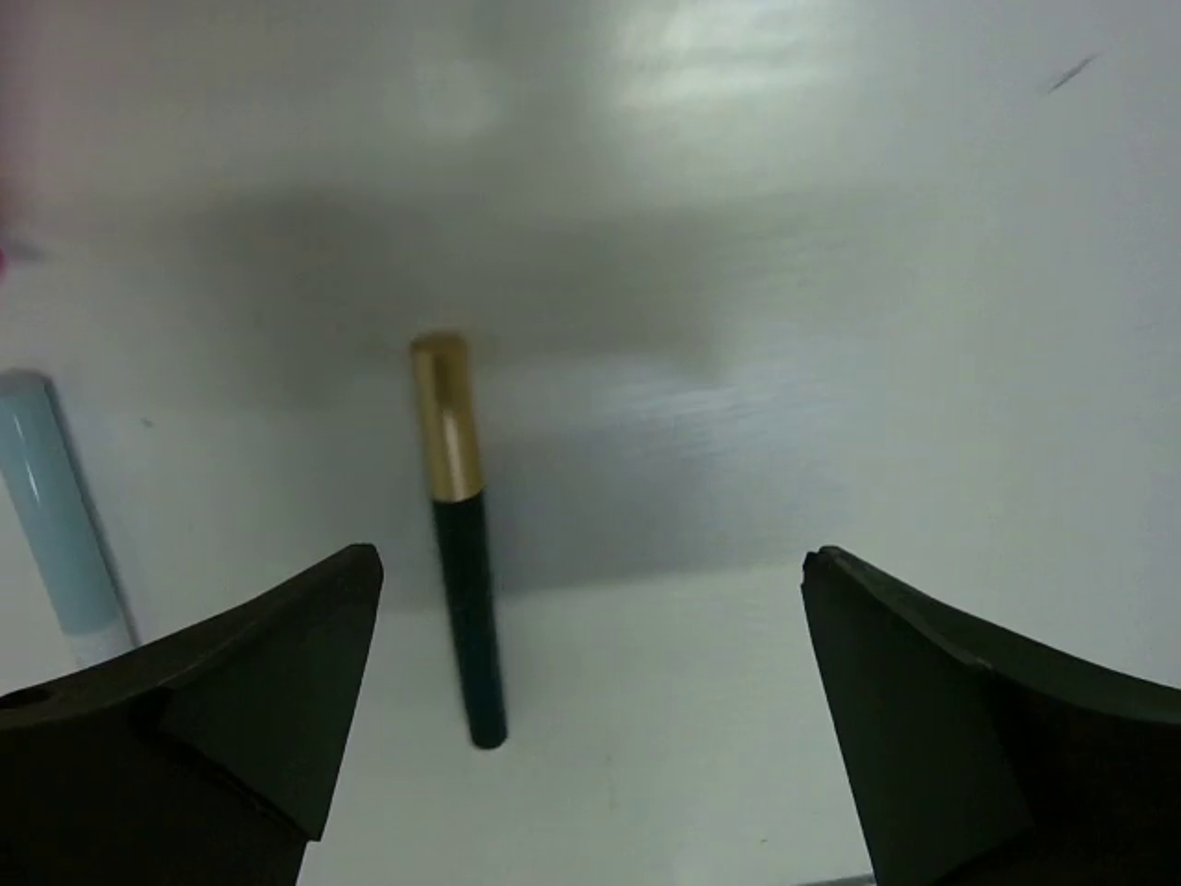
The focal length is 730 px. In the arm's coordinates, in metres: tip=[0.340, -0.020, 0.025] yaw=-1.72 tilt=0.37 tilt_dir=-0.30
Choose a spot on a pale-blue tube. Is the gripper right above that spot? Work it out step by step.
Pale-blue tube: pixel (34, 456)
Where the gripper would land: (581, 450)
Error right in the image ~ -0.136 m
Error up in the image ~ 0.005 m
Image right, in the arm's axes = (cos(yaw), sin(yaw)) = (cos(-1.72), sin(-1.72)) = (-0.149, -0.989)
Image up, in the arm's axes = (-sin(yaw), cos(yaw)) = (0.989, -0.149)
Move = error right * image right + error up * image up = -0.136 * (-0.149, -0.989) + 0.005 * (0.989, -0.149) = (0.025, 0.134) m
Goal = tip + move = (0.340, -0.020) + (0.025, 0.134) = (0.365, 0.114) m
Length of the move = sqrt(0.025**2 + 0.134**2) = 0.136 m
Lined up (within 0.02 m)? 0.136 >= 0.02, so no
